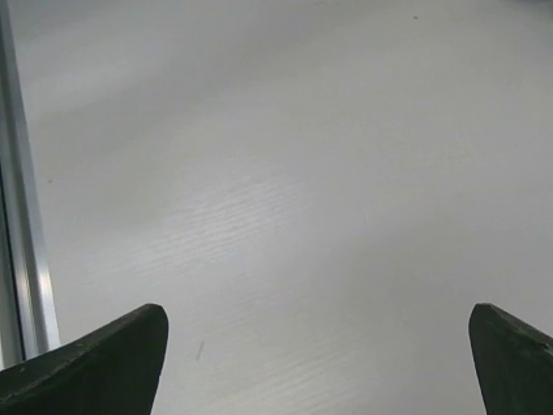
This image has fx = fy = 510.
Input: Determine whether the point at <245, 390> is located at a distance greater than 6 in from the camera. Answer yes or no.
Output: Yes.
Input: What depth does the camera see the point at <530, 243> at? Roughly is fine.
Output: It's about 0.34 m away.
